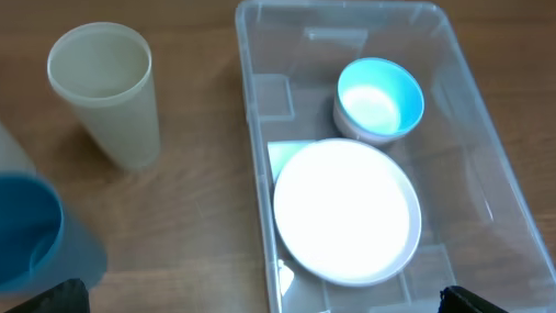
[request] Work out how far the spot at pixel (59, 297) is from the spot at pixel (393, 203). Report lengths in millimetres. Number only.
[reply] 434
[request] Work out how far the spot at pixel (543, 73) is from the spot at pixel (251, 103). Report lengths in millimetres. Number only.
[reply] 590
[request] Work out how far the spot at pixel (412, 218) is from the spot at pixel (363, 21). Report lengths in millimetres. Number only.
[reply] 262
